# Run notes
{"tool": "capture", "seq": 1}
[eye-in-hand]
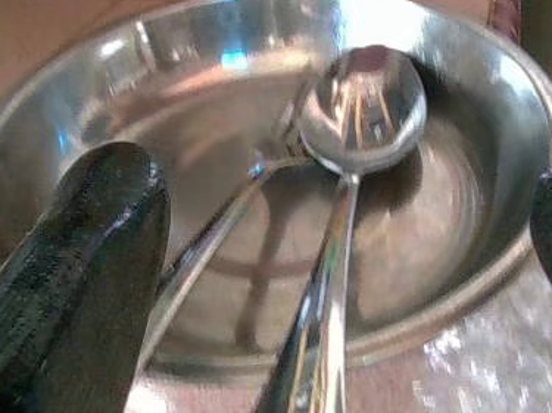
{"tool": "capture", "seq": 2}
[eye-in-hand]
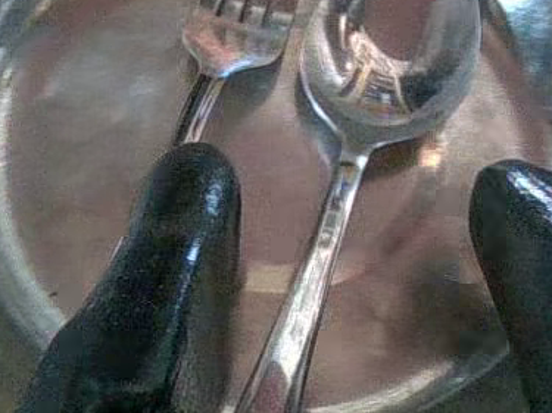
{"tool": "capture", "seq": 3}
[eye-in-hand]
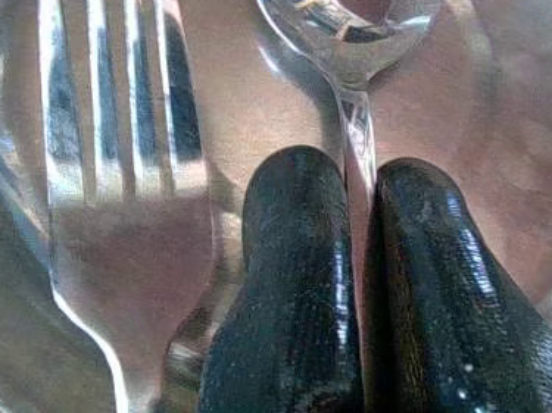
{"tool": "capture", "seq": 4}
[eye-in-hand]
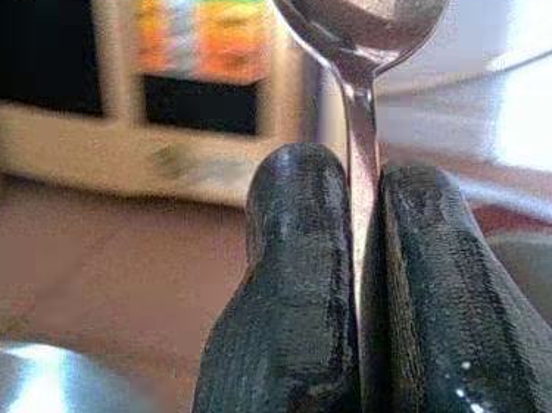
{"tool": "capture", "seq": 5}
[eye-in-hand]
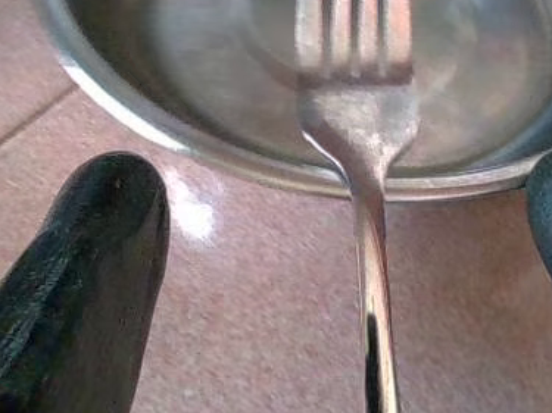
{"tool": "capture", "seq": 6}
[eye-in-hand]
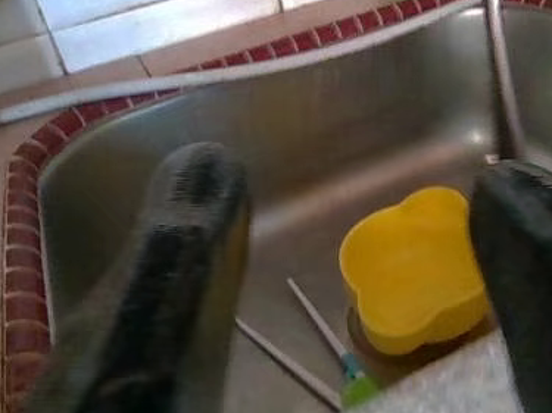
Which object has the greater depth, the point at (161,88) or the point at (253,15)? The point at (253,15).
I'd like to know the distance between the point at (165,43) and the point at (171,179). 45.1 cm.
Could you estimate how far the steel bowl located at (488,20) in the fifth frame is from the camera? 17.4 cm.
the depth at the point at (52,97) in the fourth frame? 34.2 cm.
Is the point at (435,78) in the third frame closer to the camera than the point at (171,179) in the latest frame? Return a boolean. False
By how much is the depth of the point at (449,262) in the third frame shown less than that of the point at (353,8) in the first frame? 14.2 cm.
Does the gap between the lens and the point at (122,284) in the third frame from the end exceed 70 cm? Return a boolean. False
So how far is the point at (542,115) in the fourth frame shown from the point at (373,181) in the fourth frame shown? 39.4 cm.
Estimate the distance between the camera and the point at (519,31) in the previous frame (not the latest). 17.2 cm.
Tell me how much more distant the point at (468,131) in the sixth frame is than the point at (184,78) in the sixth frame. 9.7 cm.
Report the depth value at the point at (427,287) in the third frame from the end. 6.7 cm.
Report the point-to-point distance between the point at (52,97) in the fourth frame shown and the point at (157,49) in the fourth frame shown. 7.5 cm.
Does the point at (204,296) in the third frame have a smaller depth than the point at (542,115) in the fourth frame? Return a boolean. True
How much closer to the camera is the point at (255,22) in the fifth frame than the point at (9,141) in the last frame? 23.6 cm.
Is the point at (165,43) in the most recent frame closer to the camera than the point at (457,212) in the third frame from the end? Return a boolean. False
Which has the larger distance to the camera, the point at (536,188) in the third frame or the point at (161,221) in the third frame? The point at (536,188) in the third frame.
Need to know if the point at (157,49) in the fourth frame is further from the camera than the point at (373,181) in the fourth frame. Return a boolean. True
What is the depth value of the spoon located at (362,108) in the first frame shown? 18.1 cm.
